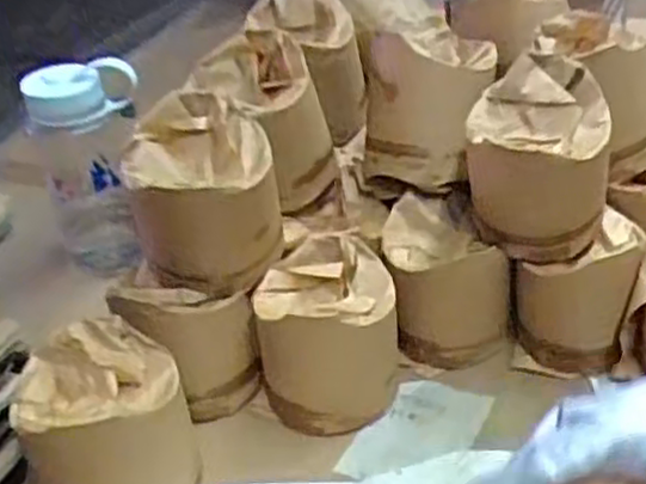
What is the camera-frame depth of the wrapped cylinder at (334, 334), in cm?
64.9
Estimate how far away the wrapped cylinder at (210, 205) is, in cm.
62.0
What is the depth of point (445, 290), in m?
0.65
